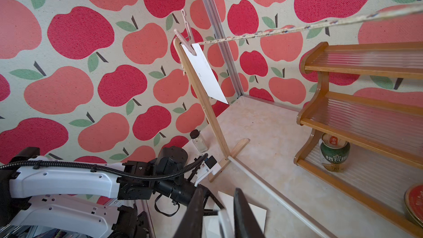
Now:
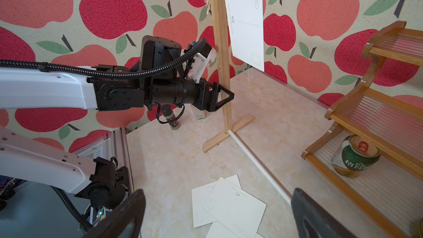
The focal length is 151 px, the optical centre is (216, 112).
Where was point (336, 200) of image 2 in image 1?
[332, 196]
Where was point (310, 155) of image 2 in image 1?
[301, 160]
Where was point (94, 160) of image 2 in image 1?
[118, 209]
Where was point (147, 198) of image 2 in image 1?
[165, 236]
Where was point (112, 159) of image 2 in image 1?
[134, 205]
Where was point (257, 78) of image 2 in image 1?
[248, 103]
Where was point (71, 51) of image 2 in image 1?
[93, 122]
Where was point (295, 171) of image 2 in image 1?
[291, 178]
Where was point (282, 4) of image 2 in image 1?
[249, 44]
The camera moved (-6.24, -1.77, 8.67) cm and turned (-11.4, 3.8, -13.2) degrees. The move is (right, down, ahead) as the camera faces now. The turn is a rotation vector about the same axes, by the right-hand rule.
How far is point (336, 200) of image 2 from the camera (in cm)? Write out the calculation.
In image 1: (332, 196)
Lens distortion: small, but non-square pixels can throw off triangulation
Depth by eye ≈ 37.3 cm
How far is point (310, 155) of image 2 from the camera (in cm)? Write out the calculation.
In image 1: (301, 160)
Lens distortion: small
Without the rotation = (301, 160) rotated by (11.4, -3.8, 13.2) degrees = (276, 143)
Disparity in x = 276 - 310 = -34 px
Pixels from centre = 276 - 216 = 60 px
Depth = (focal length × move right - pixels from centre × move ahead) / disparity = (151 × (-6.24) - 60 × 8.67) / (-34) = (-942.24 - 520.2) / (-34) = -1462.44 / (-34) = 43.0 cm
